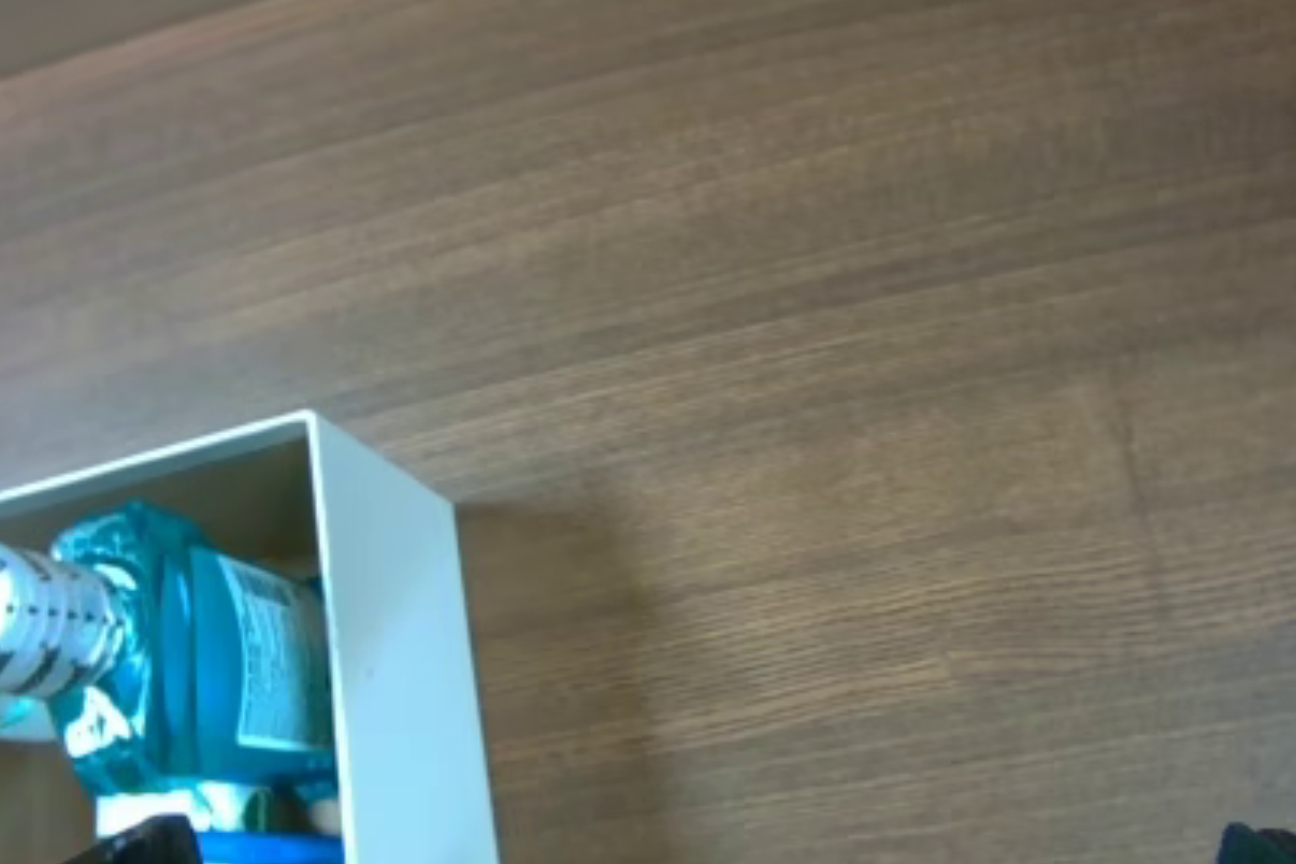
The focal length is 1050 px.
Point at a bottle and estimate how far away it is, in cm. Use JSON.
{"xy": [133, 630], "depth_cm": 25.5}
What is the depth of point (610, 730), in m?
0.367
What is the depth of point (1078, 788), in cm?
33.8
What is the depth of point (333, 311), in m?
0.438
